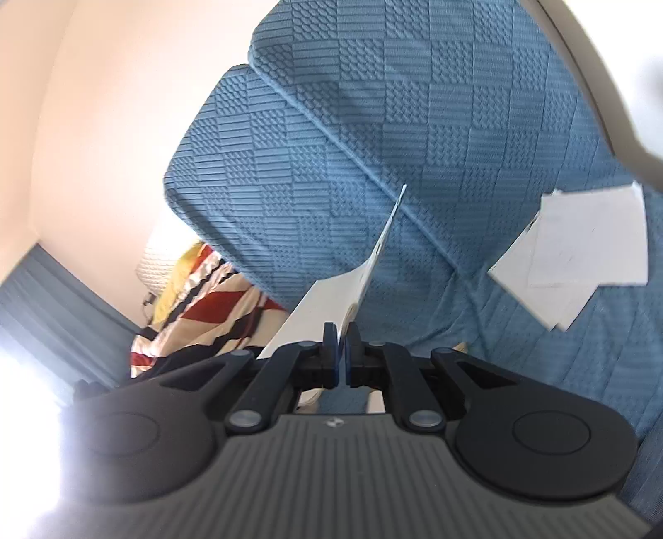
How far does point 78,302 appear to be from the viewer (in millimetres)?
1852

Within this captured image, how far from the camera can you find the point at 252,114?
410 mm

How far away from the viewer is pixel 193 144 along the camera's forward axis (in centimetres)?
45.9

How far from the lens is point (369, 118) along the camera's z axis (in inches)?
14.95

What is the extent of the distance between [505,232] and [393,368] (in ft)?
1.489

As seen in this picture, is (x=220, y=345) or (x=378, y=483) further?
(x=220, y=345)

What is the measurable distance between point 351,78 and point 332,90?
29 mm

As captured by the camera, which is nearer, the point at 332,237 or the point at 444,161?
the point at 444,161

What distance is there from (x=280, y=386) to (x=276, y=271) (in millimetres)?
508

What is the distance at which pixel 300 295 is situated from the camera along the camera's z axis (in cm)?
58.9

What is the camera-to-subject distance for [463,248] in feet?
1.506

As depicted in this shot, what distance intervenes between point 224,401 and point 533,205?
0.509 metres

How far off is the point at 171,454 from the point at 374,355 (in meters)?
0.068

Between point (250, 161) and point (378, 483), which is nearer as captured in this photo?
point (378, 483)

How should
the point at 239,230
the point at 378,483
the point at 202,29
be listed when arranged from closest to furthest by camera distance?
the point at 378,483 → the point at 239,230 → the point at 202,29

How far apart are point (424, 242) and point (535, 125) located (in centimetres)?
25.2

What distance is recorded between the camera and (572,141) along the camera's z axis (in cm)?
34.0

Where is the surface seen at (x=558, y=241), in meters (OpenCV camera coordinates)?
(0.330, -0.029, 0.378)

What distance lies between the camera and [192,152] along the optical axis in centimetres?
46.8

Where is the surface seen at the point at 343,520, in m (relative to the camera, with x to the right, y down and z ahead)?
(0.001, 0.039, 0.034)

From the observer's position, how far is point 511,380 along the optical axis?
68 millimetres

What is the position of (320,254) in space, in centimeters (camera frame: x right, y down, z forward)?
(-3.0, -1.1, 52.6)

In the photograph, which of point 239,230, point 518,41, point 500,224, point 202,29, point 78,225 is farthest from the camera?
point 78,225
